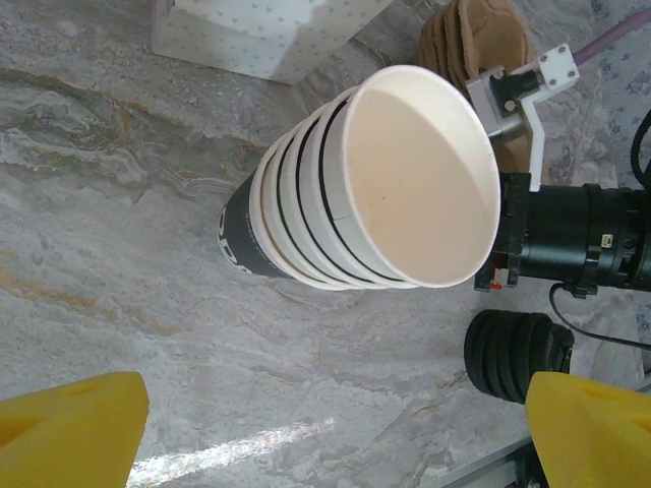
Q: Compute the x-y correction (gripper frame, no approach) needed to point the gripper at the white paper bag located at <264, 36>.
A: left by 4.7cm and up by 8.3cm
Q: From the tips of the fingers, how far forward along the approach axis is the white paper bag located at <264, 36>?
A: about 22.6cm
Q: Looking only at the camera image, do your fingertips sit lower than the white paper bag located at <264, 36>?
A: yes
